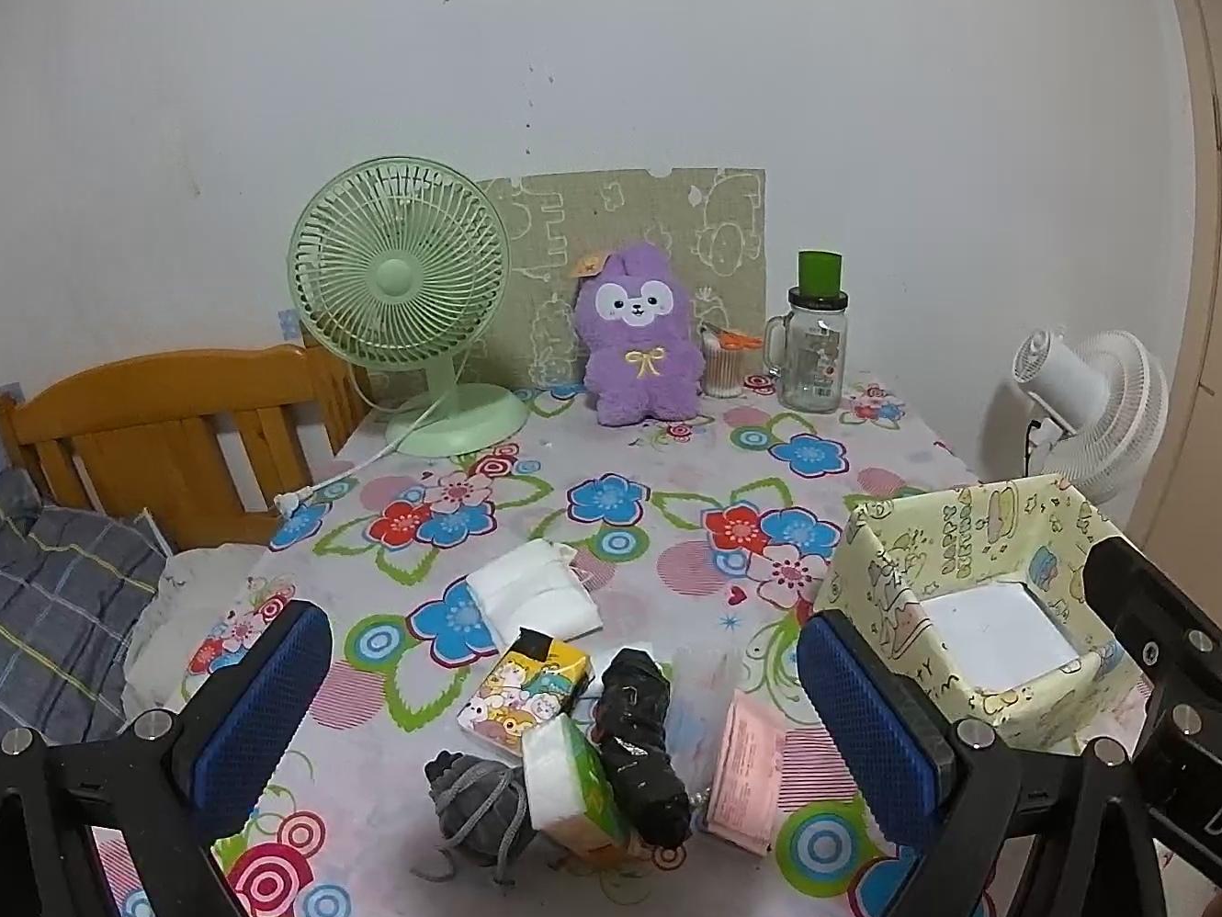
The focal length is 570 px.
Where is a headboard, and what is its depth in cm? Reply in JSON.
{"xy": [140, 417], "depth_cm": 76.6}
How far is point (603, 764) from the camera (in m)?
0.234
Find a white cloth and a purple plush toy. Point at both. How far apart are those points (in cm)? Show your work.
White cloth: pixel (527, 587), depth ≈ 37.6 cm
Purple plush toy: pixel (645, 367), depth ≈ 61.9 cm
Offset in the image plane ≈ 21.5 cm
Depth offset = 61.9 - 37.6 = 24.3 cm
Distance = √(offset in the image plane² + depth offset²) = √(21.5² + 24.3²) = 32.4 cm
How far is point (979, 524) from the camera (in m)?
0.299
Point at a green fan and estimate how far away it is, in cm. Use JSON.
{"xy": [400, 251], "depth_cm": 47.7}
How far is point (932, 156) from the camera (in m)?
0.600
